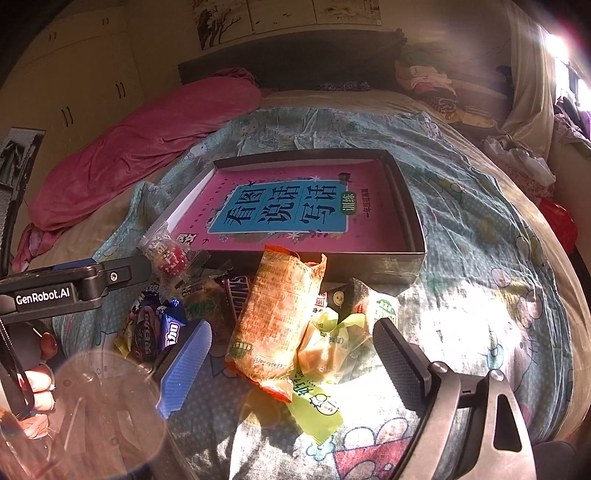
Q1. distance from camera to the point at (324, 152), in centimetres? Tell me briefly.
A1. Relative to the camera, the point at (324, 152) sits at a depth of 32.6 centimetres.

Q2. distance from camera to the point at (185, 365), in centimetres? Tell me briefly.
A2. Relative to the camera, the point at (185, 365) sits at a depth of 7.6 centimetres.

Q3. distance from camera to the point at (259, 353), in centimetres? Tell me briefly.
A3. Relative to the camera, the point at (259, 353) sits at a depth of 12.7 centimetres.

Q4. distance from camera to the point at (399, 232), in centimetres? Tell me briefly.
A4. Relative to the camera, the point at (399, 232) sits at a depth of 21.2 centimetres.

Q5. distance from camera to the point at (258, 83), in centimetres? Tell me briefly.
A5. Relative to the camera, the point at (258, 83) sits at a depth of 158.0 centimetres.

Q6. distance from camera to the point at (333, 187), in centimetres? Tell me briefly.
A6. Relative to the camera, the point at (333, 187) sits at a depth of 29.0 centimetres.

